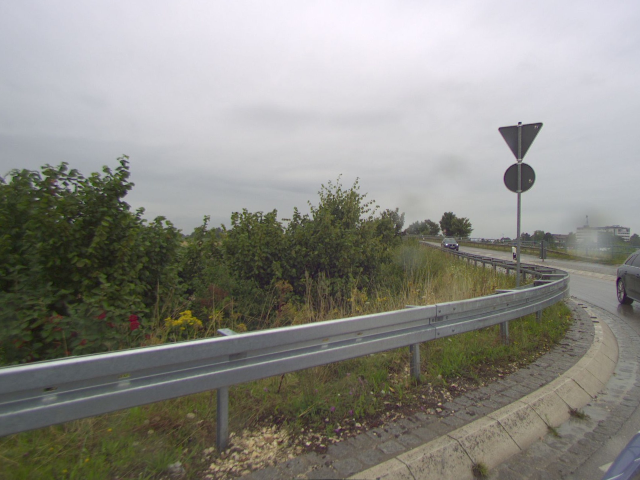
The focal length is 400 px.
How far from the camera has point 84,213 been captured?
6109 mm

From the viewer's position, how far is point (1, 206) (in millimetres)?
6011

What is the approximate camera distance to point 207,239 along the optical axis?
11.2 m

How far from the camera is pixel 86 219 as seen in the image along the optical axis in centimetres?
598

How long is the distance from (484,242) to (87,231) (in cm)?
6156

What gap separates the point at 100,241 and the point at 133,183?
39.8 inches

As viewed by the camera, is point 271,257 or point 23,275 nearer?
point 23,275

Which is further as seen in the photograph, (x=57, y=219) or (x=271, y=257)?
(x=271, y=257)

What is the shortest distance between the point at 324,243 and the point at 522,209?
4136 mm

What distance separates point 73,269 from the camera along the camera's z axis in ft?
19.8

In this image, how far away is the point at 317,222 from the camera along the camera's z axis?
976 cm

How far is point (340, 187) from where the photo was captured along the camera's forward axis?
10.6 meters

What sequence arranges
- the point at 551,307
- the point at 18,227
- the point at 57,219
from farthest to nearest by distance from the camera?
the point at 551,307 > the point at 18,227 > the point at 57,219

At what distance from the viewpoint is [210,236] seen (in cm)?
1112

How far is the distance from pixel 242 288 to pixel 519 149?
621cm

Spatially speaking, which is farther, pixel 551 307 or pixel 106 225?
pixel 551 307

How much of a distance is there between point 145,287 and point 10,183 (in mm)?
2506

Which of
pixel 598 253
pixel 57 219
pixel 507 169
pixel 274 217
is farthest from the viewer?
pixel 598 253

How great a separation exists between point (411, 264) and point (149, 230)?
28.1 ft

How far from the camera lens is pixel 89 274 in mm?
5507

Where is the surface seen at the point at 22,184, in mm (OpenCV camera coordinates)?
(-4487, -808, 6138)

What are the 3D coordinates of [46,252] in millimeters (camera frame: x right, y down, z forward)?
(-3535, 154, 5261)

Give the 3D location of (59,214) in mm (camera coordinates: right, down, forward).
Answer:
(-3404, -319, 5291)
